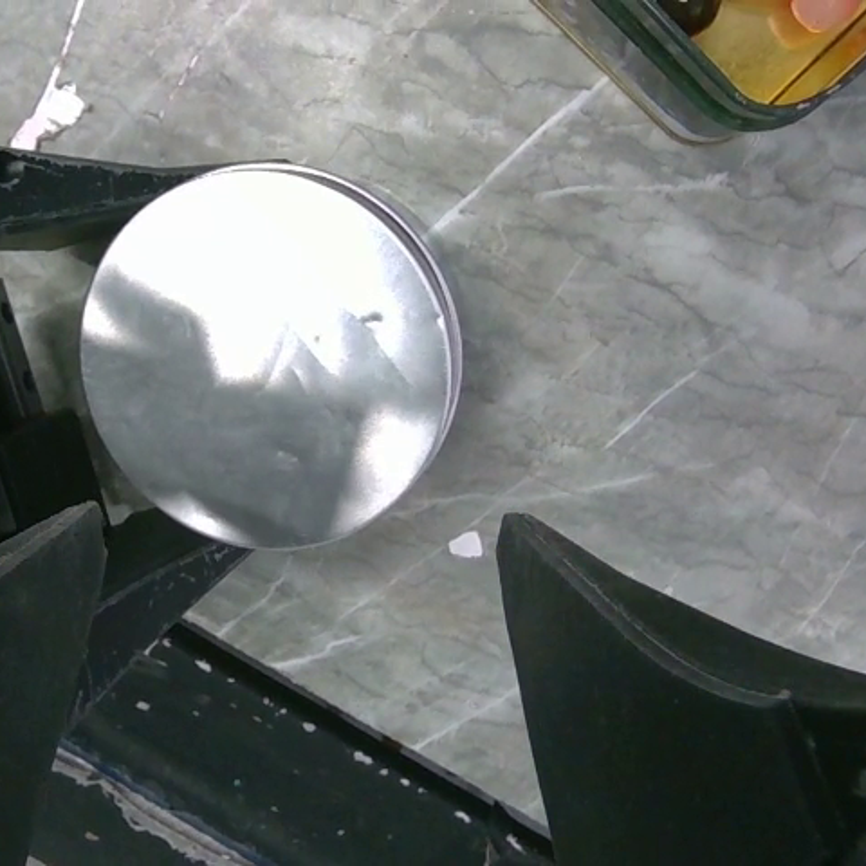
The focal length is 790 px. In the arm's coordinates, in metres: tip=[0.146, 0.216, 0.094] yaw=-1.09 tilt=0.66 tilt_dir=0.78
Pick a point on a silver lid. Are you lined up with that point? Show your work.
Silver lid: pixel (271, 338)
Going straight down, the gripper lands at: (374, 424)
Offset right in the picture ≈ -0.010 m
Offset up in the picture ≈ 0.033 m
Picture right, in the arm's axes = (cos(yaw), sin(yaw)) = (cos(-1.09), sin(-1.09)) = (0.462, -0.887)
Picture up, in the arm's axes = (-sin(yaw), cos(yaw)) = (0.887, 0.462)
Move = offset right × picture right + offset up × picture up = -0.010 × (0.462, -0.887) + 0.033 × (0.887, 0.462) = (0.025, 0.024) m
New position = tip + move = (0.146, 0.216) + (0.025, 0.024) = (0.171, 0.240) m
Distance to move = √(0.025² + 0.024²) = 0.035 m
Lined up (within 0.02 m)? 0.035 ≥ 0.02, so no
